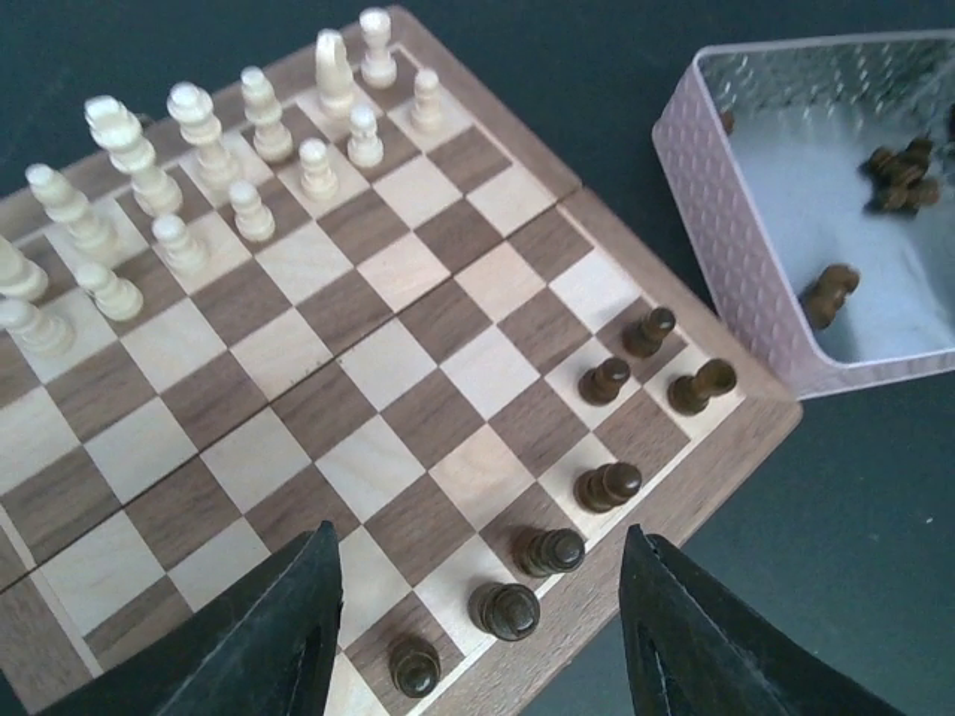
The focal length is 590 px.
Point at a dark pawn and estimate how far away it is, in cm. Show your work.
Position in the image: (605, 488)
Edge pixels: (601, 466), (616, 506)
Size in the image = √((616 - 601)² + (506 - 466)²) = 43 px
Actual size ≈ 1.5 cm
Distance = focal length · actual size / size in the image = 590 · 1.5 / 43 = 20.6 cm
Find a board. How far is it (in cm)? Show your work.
Position in the image: (366, 372)
Edge pixels: (117, 258), (543, 684)
Size in the image = √((543 - 117)² + (684 - 258)²) = 602 px
Actual size ≈ 23.4 cm
Distance = focal length · actual size / size in the image = 590 · 23.4 / 602 = 22.9 cm
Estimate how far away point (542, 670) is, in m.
0.205
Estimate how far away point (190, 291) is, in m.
0.237
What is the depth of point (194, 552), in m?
0.204
